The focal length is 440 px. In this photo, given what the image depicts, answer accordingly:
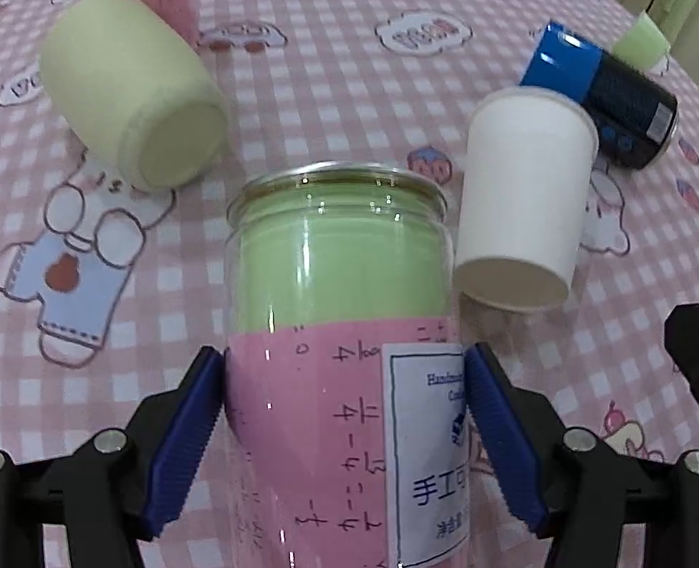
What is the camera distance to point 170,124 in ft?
0.548

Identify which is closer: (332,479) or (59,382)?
(332,479)

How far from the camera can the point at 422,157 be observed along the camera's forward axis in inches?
9.58

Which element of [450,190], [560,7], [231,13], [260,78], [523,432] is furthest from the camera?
[560,7]

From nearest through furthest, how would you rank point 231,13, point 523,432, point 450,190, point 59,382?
1. point 523,432
2. point 59,382
3. point 450,190
4. point 231,13

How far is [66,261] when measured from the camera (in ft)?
0.606

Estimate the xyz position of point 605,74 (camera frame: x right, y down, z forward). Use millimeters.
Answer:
(164, -127, 222)

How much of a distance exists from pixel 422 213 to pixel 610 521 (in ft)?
0.269

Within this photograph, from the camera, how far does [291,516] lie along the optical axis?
0.086 meters

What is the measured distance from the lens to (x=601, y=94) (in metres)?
0.227

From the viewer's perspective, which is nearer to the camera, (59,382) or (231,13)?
(59,382)

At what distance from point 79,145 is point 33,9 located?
9.83 inches

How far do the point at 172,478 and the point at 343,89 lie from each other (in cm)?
25.0

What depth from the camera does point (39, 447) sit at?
0.475 feet

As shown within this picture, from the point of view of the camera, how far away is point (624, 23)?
409 mm

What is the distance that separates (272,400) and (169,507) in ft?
0.107

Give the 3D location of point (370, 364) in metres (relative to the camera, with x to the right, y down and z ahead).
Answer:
(0.004, 0.017, 0.092)

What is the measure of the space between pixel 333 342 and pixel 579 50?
25.4 cm

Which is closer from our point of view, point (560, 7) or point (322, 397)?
point (322, 397)

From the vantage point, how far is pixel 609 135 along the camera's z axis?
24.1 cm

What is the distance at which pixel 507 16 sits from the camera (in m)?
0.351

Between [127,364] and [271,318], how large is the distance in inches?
4.28

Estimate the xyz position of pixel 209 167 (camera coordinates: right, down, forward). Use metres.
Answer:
(-0.075, -0.061, 0.221)
